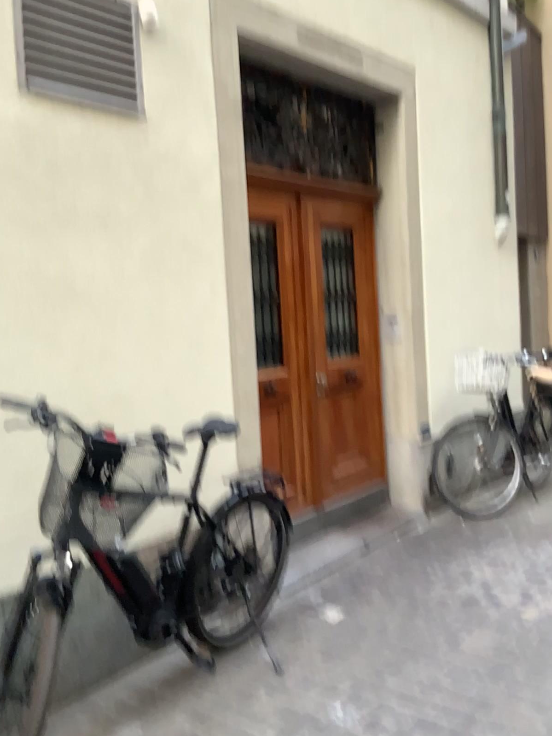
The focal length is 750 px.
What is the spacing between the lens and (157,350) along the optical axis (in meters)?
3.26

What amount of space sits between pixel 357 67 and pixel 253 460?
8.21 feet

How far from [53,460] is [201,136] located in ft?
5.43

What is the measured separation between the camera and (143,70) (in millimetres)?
3194

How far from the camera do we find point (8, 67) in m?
2.69

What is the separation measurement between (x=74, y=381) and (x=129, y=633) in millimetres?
1054

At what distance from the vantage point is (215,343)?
11.6ft

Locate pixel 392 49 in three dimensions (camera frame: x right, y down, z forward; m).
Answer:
(0.75, -2.06, 4.78)

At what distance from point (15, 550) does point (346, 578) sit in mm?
1927

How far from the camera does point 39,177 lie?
2.80 m

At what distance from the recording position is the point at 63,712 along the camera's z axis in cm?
280

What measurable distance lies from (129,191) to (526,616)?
265cm

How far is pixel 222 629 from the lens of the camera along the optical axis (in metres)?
3.44

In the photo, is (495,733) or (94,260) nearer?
(495,733)

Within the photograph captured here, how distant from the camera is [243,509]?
367 centimetres

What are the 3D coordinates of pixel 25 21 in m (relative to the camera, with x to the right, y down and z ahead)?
(-0.93, -1.29, 2.77)

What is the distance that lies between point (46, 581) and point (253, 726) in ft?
3.21

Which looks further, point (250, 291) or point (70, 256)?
point (250, 291)

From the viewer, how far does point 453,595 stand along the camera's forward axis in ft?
12.4

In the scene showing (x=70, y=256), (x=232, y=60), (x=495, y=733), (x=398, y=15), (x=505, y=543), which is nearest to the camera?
(x=495, y=733)

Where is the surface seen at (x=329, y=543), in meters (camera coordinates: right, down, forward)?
(0.33, 1.07, 4.58)

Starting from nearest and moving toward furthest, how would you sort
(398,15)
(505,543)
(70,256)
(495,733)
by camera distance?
(495,733) < (70,256) < (505,543) < (398,15)

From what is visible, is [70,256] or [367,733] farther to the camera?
[70,256]
